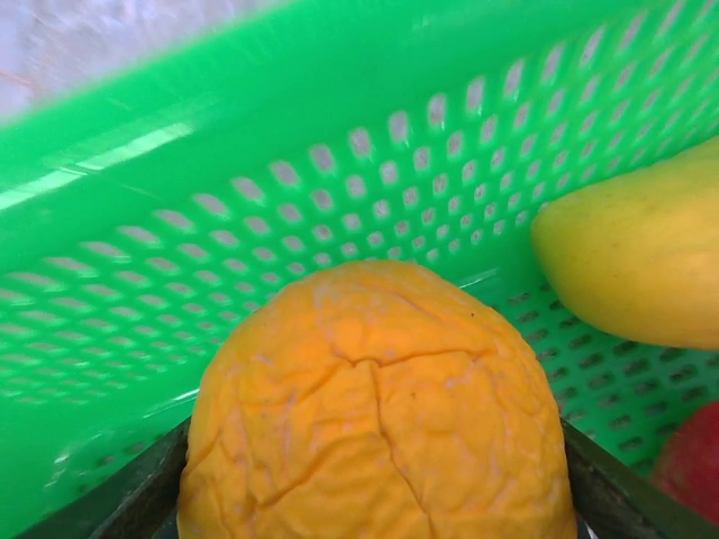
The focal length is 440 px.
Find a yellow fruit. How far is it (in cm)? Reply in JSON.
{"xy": [375, 407], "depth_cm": 6.5}
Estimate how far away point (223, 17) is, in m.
0.188
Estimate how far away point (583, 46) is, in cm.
7.7
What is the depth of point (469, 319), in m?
0.079
